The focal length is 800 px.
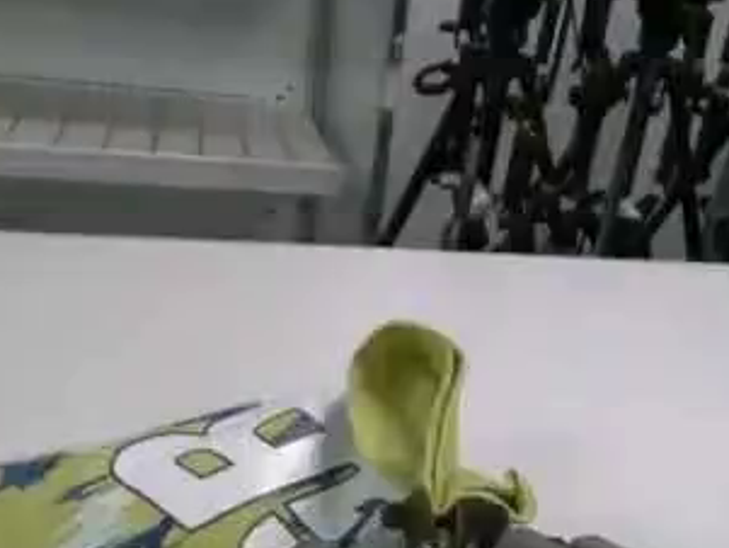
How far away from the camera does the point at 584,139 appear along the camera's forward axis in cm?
124.9

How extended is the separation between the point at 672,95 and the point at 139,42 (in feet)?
2.844

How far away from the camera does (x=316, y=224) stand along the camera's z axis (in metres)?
1.408

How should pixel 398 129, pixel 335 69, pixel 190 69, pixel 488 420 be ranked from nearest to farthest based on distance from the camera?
pixel 488 420 → pixel 335 69 → pixel 190 69 → pixel 398 129

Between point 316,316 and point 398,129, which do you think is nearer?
point 316,316

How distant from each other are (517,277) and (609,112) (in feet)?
2.610

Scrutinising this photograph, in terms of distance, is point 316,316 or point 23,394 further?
point 316,316

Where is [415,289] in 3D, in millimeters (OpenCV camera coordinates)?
(35, 11, 547)

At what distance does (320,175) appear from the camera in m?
1.021

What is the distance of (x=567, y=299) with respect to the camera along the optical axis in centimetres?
56.9

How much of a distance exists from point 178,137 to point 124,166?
139 mm

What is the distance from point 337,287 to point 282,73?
2.917 ft

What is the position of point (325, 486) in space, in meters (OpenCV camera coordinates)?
(-0.016, 0.090, 0.335)

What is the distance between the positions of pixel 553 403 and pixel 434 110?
1.155m

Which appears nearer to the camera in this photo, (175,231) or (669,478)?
(669,478)

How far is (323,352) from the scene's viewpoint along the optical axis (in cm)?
45.1

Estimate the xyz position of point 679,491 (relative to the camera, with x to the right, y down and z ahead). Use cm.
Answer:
(14.9, 10.2, 36.6)

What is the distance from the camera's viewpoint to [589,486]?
14.24 inches

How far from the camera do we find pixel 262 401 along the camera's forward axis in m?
0.398

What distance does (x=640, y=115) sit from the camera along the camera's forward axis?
1.280 meters

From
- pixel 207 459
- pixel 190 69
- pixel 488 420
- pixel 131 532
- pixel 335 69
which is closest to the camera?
pixel 131 532

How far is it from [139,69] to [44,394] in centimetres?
102.3

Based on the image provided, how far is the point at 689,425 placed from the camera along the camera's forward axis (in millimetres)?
425
